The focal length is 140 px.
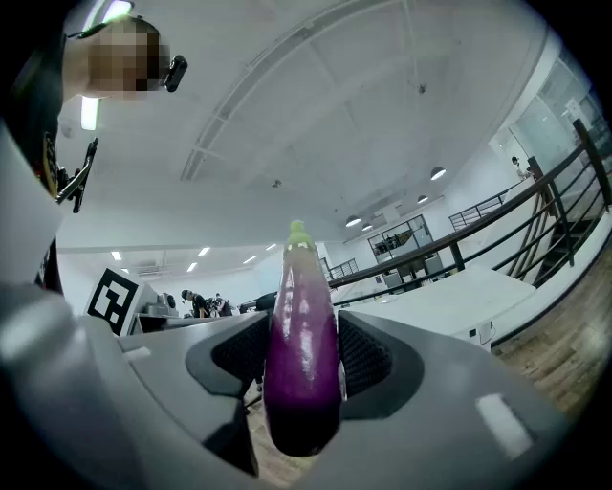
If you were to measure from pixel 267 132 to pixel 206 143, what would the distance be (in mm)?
1116

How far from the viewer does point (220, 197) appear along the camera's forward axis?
2793mm

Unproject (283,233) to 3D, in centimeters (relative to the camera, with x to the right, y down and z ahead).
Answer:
(-64.0, -28.0, 419.4)

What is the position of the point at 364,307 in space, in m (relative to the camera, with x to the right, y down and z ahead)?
(0.465, 0.509, 1.028)

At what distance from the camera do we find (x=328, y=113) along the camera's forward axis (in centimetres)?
220.6

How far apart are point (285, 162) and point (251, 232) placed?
1.85m

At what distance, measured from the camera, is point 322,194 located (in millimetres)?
4906

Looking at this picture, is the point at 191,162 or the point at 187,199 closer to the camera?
the point at 191,162

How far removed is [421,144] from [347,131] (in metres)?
2.93

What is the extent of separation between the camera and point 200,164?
2.02 metres

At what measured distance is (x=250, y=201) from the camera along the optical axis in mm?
3378

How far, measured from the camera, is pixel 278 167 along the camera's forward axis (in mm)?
3265

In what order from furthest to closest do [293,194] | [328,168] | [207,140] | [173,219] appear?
[293,194]
[328,168]
[173,219]
[207,140]

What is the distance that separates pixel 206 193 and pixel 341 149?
3.36 meters

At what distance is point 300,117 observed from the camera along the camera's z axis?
2.17 m

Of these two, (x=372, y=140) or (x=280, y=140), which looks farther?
(x=372, y=140)

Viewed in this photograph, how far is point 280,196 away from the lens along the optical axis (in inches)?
165.44

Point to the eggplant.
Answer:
[303,354]
